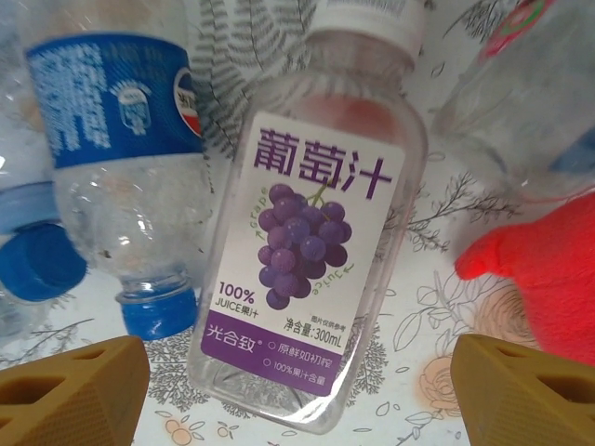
Q: How do I reposition the tool tip sideways and up or down so it's aimed at the grape juice bottle at pixel (x=311, y=251) (meters)? Return JSON. Positive means right and down.
A: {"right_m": 0.004, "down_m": -0.007}
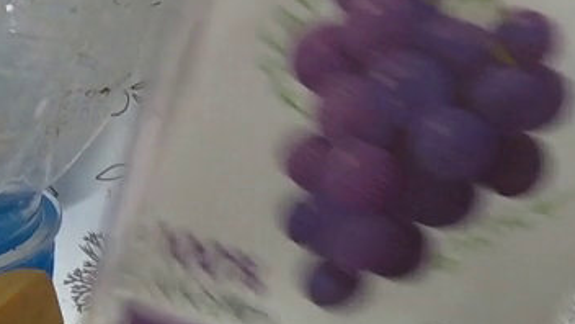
Q: How do I reposition the tool tip sideways and up or down so it's aimed at the grape bottle at pixel (x=415, y=103) (meters)? Return JSON. Positive means right and down.
A: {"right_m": 0.009, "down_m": -0.036}
